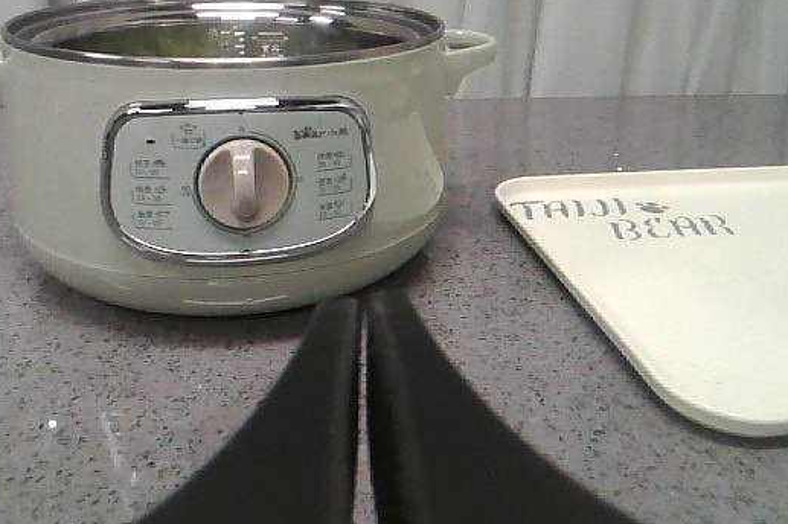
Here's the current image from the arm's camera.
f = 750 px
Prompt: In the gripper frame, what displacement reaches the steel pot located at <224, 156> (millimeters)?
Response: Left by 53 millimeters, down by 44 millimeters, forward by 193 millimeters

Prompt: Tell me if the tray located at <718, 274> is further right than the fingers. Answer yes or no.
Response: Yes

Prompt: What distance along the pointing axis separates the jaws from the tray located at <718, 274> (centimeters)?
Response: ~26.4 centimeters

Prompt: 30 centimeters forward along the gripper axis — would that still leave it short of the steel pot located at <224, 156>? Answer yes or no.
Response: No

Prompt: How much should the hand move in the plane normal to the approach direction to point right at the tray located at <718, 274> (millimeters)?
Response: Right by 204 millimeters, down by 145 millimeters

